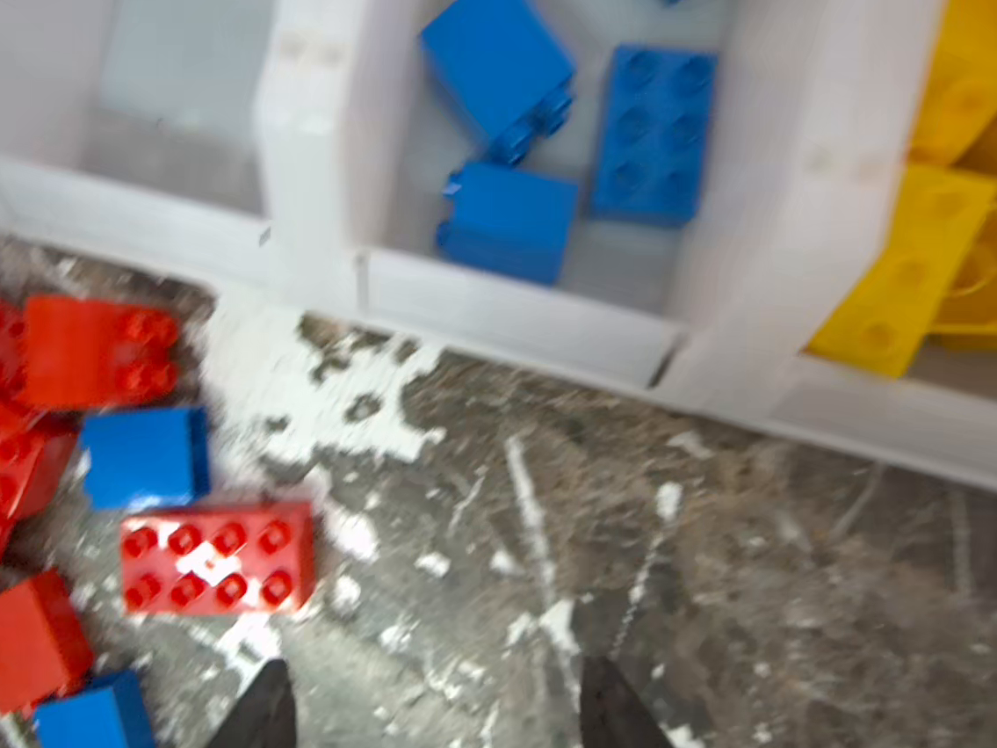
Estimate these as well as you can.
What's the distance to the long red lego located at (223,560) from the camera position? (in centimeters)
~20.3 cm
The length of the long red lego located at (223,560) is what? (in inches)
~2.6 in
